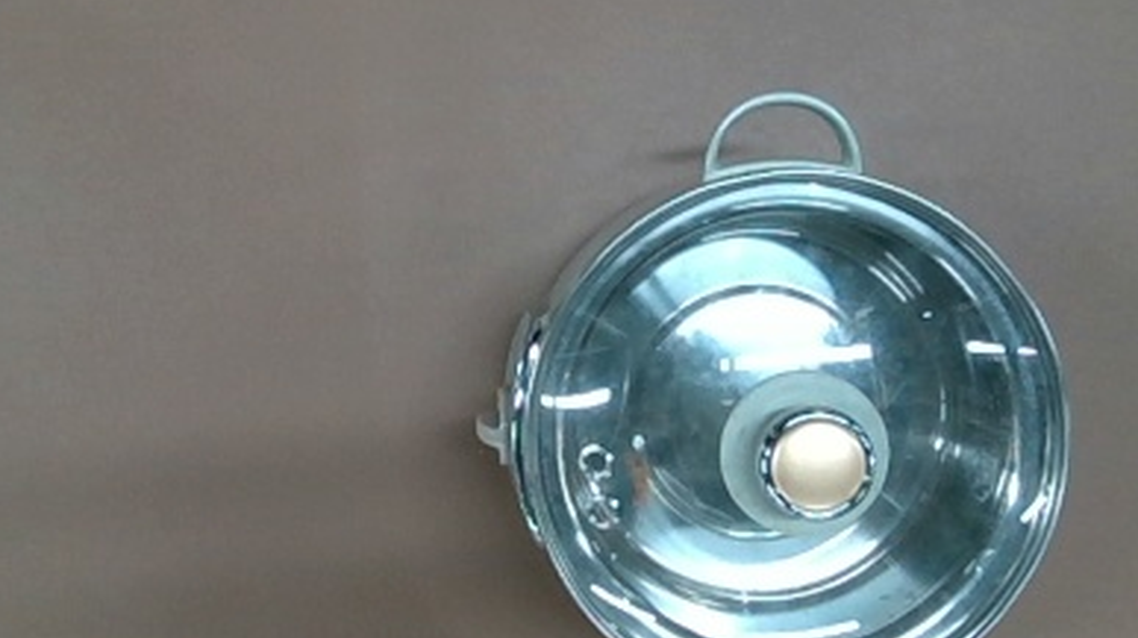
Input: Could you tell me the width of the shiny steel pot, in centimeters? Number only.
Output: 24.9
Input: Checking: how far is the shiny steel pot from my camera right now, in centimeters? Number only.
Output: 45.7
